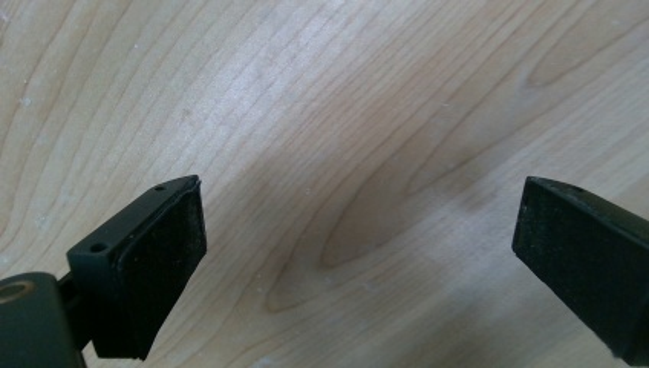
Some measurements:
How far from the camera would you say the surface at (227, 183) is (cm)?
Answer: 11.6cm
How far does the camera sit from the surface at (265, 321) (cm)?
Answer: 12.7cm
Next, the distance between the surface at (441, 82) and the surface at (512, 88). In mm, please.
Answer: 22mm
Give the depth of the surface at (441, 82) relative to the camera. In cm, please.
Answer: 10.3cm
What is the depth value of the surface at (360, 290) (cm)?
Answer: 12.1cm
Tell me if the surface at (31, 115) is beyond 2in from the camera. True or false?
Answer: True
